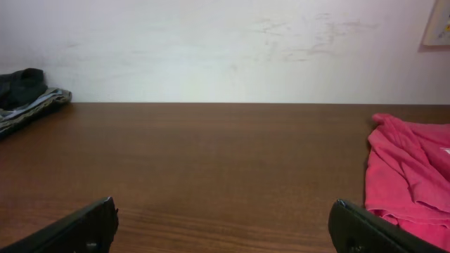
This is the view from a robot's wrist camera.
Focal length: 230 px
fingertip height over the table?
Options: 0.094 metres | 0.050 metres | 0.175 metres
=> 0.175 metres
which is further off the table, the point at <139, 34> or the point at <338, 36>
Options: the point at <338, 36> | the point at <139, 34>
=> the point at <139, 34>
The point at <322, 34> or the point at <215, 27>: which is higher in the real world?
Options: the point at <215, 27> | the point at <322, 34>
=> the point at <215, 27>
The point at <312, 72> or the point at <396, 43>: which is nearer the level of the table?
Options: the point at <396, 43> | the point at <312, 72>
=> the point at <312, 72>
